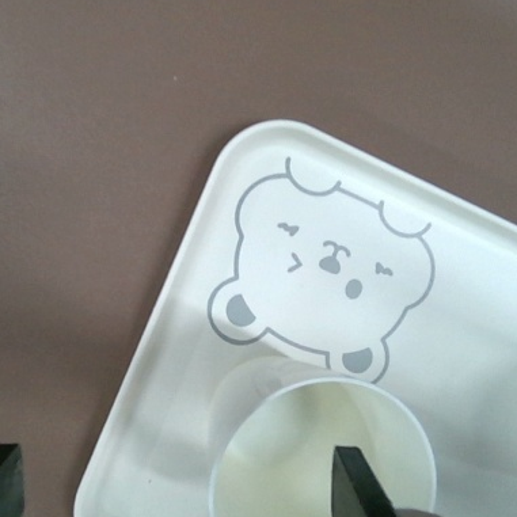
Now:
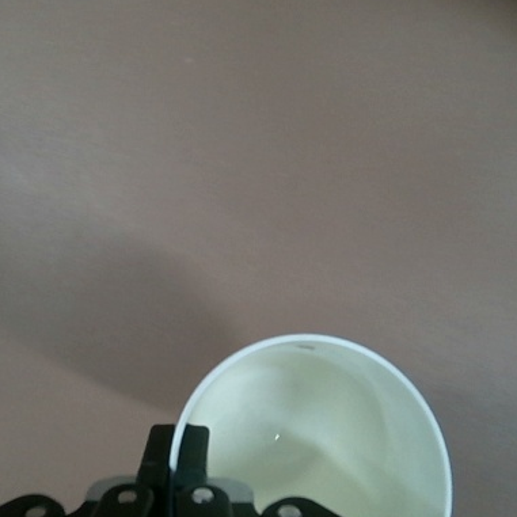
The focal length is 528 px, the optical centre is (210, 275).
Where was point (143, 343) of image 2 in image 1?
out of view
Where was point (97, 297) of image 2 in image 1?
out of view
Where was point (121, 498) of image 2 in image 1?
on the gripper
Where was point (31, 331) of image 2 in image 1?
out of view
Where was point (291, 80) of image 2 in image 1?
out of view
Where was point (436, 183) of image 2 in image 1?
out of view
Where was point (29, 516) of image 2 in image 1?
on the gripper
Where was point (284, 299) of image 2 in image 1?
out of view
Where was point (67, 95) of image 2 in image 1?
out of view
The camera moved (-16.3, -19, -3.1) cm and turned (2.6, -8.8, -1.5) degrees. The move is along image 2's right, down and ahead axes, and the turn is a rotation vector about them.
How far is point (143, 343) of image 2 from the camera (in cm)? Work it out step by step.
Same point in image 1: out of view, so can't triangulate
Depth by eye ≈ 28.4 cm
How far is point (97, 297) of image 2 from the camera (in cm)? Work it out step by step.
Same point in image 1: out of view, so can't triangulate
Depth by eye ≈ 28.5 cm
